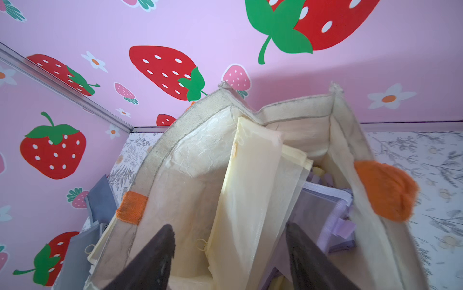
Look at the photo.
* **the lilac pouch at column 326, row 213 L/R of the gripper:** right
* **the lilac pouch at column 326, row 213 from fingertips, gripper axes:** 12.5 cm to the right / 8.3 cm down / 8.8 cm forward
